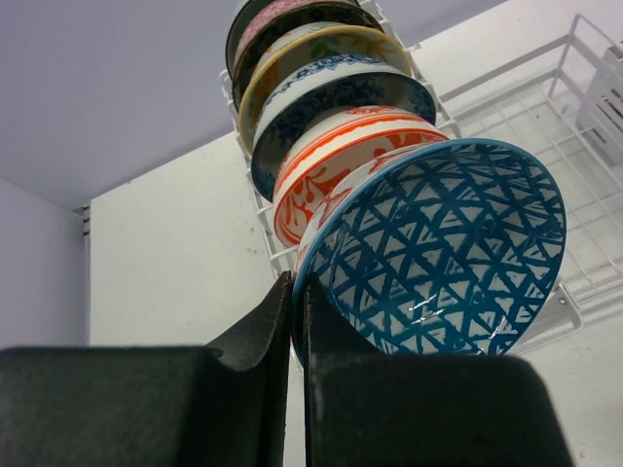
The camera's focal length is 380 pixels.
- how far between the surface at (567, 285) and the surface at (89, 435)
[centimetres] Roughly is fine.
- 49 cm
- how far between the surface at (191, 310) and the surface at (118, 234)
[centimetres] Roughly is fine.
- 23 cm
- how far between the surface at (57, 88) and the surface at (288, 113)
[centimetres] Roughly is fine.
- 50 cm
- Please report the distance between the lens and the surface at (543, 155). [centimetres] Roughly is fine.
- 48 cm
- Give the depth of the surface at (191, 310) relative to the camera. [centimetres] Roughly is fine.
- 56 cm
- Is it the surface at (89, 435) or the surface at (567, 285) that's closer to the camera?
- The surface at (89, 435)
